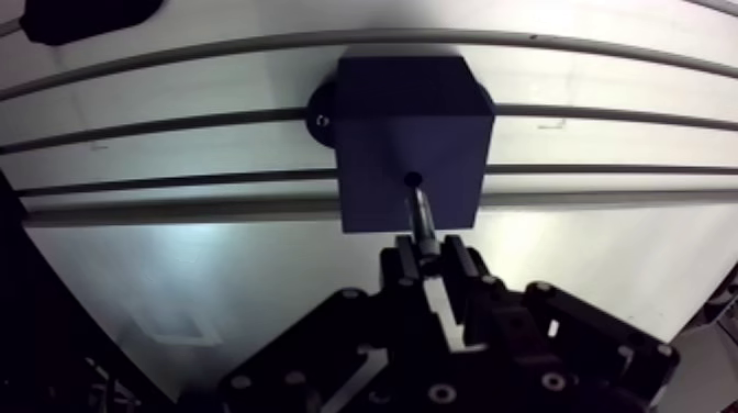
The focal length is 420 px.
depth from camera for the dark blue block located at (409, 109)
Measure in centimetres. Around 19.0 centimetres.
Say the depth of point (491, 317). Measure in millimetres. Around 111 millimetres.
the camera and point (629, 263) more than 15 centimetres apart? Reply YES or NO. YES.
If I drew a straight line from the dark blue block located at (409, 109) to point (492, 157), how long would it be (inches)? Around 4.7 inches.
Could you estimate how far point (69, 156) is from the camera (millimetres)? Around 279 millimetres.
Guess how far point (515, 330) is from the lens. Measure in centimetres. Around 10.2 centimetres.
